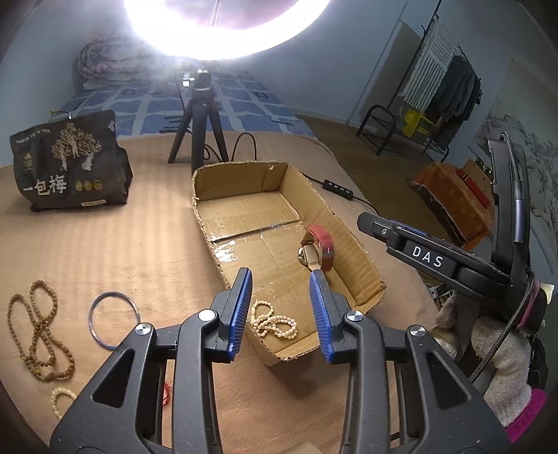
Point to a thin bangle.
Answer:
(113,320)

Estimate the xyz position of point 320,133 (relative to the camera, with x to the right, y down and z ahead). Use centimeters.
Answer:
(31.3, -67.2, 155.4)

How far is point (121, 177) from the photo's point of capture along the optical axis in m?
0.25

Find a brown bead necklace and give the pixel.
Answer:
(38, 335)

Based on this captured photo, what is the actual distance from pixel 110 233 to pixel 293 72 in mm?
1676

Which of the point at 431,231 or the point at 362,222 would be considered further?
the point at 431,231

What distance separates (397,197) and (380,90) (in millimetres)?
1264

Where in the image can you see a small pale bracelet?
(63,398)

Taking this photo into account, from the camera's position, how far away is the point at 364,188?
119.6cm

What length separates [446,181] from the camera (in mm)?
1178

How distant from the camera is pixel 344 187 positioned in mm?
485

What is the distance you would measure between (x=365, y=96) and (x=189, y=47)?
2083 millimetres

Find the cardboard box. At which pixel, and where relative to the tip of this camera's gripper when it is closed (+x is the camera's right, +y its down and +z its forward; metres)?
(363, 251), offset (0.110, 0.007, 0.136)

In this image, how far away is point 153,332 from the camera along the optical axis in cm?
6.2

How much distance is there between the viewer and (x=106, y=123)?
0.613 feet

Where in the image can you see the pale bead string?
(276, 320)

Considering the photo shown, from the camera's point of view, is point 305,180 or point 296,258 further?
point 305,180

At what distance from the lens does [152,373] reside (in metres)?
0.05

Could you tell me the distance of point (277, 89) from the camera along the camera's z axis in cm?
147.4

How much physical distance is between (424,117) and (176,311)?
91.00 inches

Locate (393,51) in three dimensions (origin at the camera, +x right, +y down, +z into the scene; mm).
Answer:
(1080, -1604, 1353)

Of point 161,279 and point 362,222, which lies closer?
point 362,222
